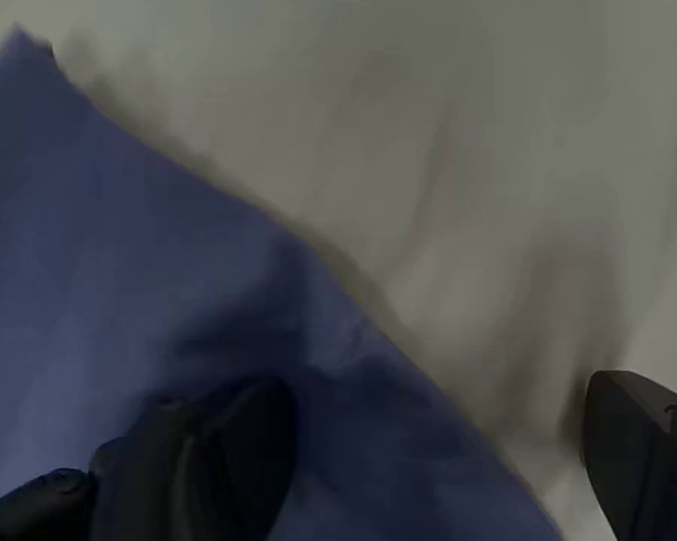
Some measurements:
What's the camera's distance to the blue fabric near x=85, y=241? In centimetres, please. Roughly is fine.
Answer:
Estimated at 11 centimetres.
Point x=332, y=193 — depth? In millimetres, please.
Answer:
I'd estimate 103 millimetres.
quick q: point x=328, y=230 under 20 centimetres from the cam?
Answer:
Yes.
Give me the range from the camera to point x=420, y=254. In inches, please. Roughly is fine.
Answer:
It's about 4 inches away.
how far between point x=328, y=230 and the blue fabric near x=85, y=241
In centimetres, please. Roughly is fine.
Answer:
Close to 7 centimetres.
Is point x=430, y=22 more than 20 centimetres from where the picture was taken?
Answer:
No.
